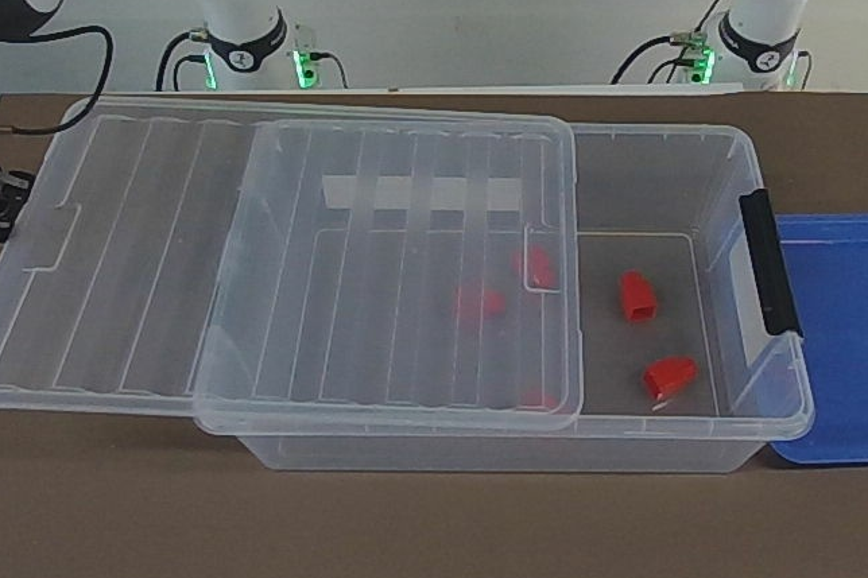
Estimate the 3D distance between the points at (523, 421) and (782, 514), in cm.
33.8
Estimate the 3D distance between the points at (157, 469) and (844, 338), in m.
0.81
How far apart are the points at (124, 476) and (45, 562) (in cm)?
10.7
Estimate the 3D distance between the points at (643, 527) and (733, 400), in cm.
18.5
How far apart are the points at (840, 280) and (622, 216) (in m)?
0.29
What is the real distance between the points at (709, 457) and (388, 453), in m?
0.36
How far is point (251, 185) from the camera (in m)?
0.91
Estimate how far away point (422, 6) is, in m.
1.87
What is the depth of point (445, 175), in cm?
91.8
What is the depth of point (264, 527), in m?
0.87
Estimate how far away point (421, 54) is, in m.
1.98
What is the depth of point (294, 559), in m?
0.85
